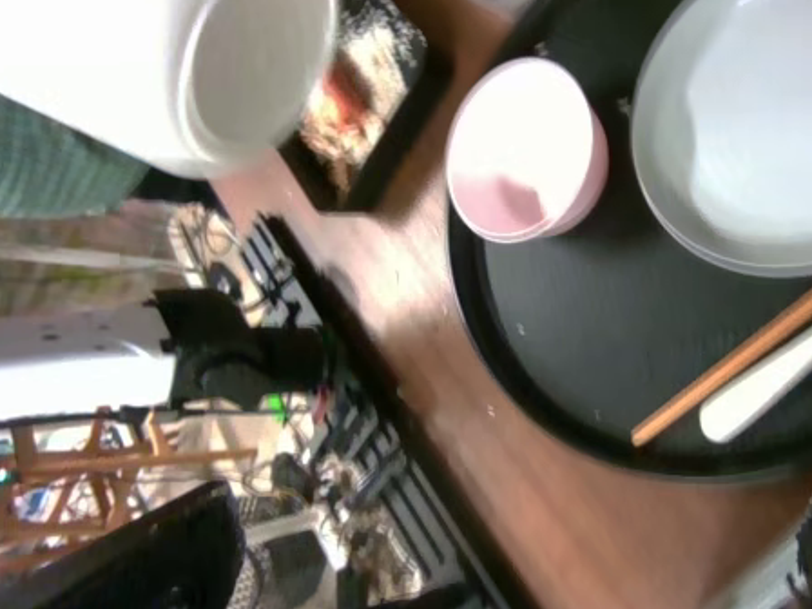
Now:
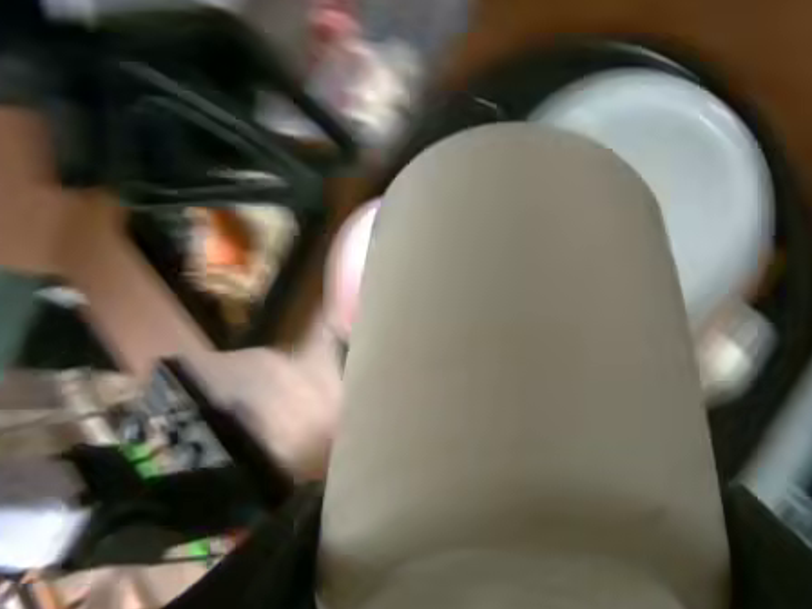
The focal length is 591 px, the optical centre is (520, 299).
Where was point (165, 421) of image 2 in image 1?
[262, 278]
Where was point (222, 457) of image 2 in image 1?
[314, 320]
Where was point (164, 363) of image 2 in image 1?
[262, 219]
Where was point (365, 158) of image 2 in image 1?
[493, 18]
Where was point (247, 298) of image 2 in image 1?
[352, 161]
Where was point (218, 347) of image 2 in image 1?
[318, 208]
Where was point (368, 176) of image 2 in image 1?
[495, 39]
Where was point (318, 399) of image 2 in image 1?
[415, 275]
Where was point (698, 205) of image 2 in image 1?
out of view
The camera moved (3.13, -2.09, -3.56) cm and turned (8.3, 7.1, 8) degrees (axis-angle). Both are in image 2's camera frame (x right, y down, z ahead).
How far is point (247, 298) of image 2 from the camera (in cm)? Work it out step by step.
Same point in image 1: (352, 161)
Lens distortion: small
With the camera's turn undone = (352, 161) rotated by (-8.3, -7.1, -8) degrees = (262, 275)
Disparity in y = 275 - 298 = -23 px
Pixels from centre = 275 - 299 = -24 px
Depth = (focal length · move down - pixels from centre · move ahead) / disparity = (591 · (-2.09) - (-24) · (-3.56)) / (-23) = (-1235.19 - 85.44) / (-23) = -1320.63 / (-23) = 57.4 cm
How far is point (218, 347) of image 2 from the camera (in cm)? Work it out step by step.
Same point in image 1: (318, 208)
Lens distortion: small
With the camera's turn undone = (318, 208) rotated by (-8.3, -7.1, -8) degrees = (229, 327)
Disparity in y = 327 - 347 = -20 px
Pixels from centre = 327 - 299 = 28 px
Depth = (focal length · move down - pixels from centre · move ahead) / disparity = (591 · (-2.09) - 28 · (-3.56)) / (-20) = (-1235.19 - (-99.68)) / (-20) = -1135.51 / (-20) = 56.8 cm
